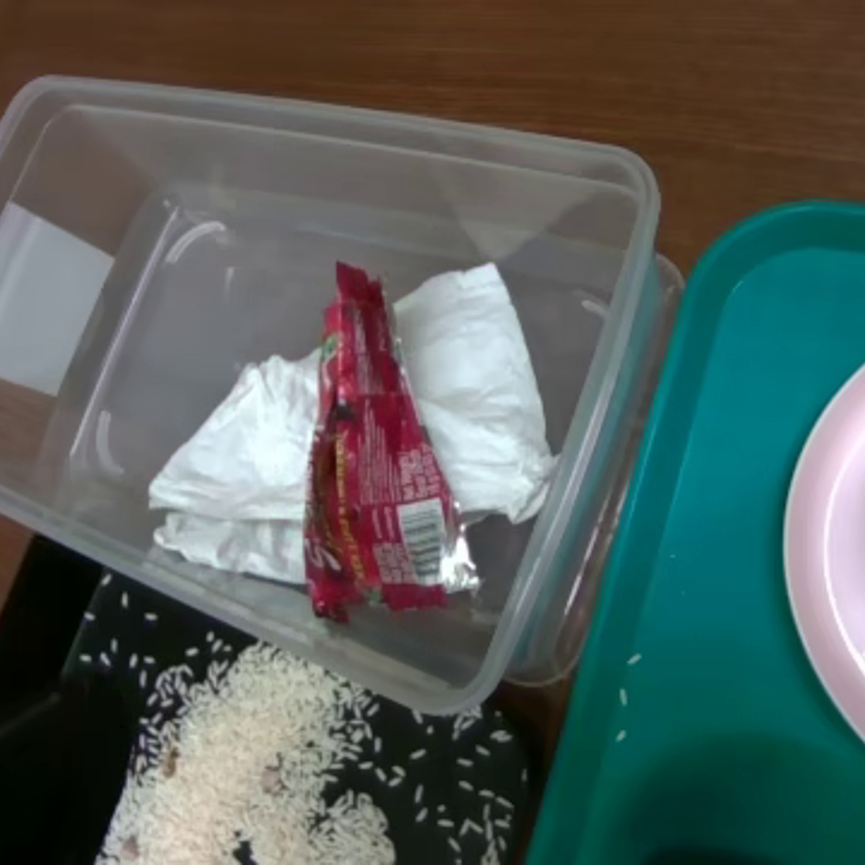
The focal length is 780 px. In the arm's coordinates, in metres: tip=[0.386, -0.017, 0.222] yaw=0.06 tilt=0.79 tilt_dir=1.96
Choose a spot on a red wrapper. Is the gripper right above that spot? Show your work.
Red wrapper: at (385, 520)
Where the gripper would land: (682, 676)
Gap right in the picture: about -0.102 m
Gap up in the picture: about 0.057 m
Picture right, in the arm's axes = (cos(yaw), sin(yaw)) = (cos(0.06), sin(0.06)) = (0.998, 0.060)
Picture up, in the arm's axes = (-sin(yaw), cos(yaw)) = (-0.060, 0.998)
Move = gap right * picture right + gap up * picture up = -0.102 * (0.998, 0.060) + 0.057 * (-0.060, 0.998) = (-0.105, 0.051) m
Target = tip + move = (0.386, -0.017) + (-0.105, 0.051) = (0.281, 0.034) m
Length of the move = sqrt((-0.105)^2 + 0.051^2) = 0.117 m
Lined up (within 0.02 m)? 0.117 >= 0.02, so no
